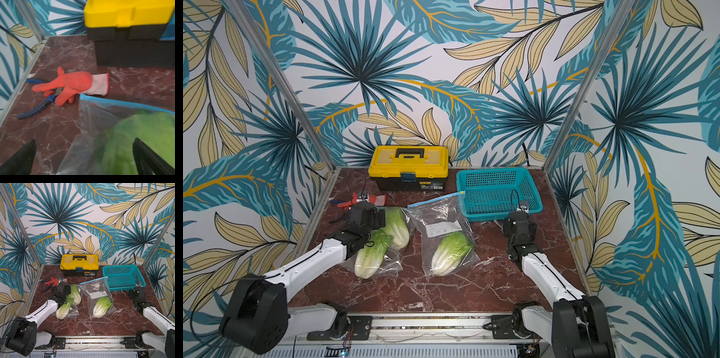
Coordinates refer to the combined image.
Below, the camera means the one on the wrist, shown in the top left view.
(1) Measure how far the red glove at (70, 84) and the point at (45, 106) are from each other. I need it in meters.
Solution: I'd say 0.090 meters.
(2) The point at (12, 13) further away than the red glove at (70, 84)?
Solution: yes
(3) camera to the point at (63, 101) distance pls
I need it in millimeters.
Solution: Around 255 millimeters.
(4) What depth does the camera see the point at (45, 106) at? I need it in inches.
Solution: Somewhere near 10.4 inches.
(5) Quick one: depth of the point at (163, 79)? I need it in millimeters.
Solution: 264 millimeters or so.
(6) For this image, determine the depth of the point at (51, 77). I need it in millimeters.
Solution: The depth is 323 millimeters.
